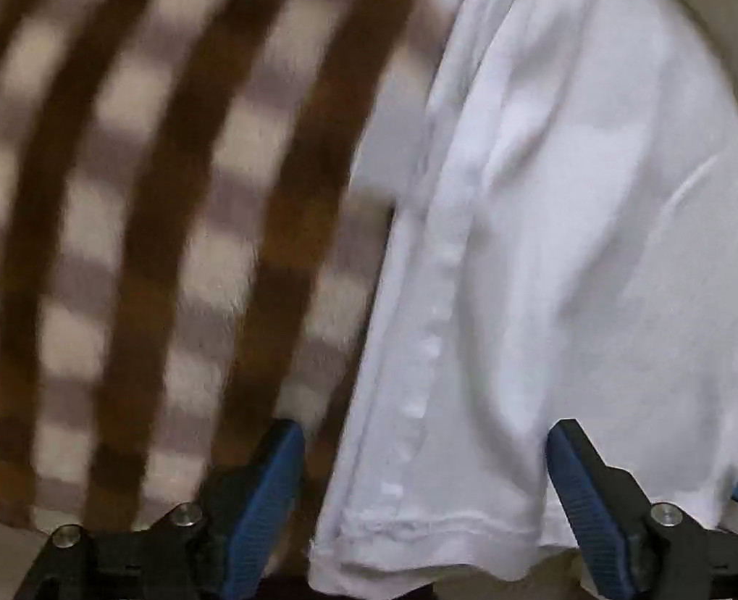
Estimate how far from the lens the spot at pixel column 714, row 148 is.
6.0 inches.
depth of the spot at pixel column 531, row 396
4.9 inches.
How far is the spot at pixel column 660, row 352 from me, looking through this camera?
6.1 inches.
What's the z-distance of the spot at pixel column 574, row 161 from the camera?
4.9 inches.
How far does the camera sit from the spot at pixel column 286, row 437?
4.1 inches.
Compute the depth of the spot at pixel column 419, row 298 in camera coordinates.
4.4 inches.
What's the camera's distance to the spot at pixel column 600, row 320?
5.7 inches.
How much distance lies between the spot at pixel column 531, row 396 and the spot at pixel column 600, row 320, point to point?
1.8 inches.
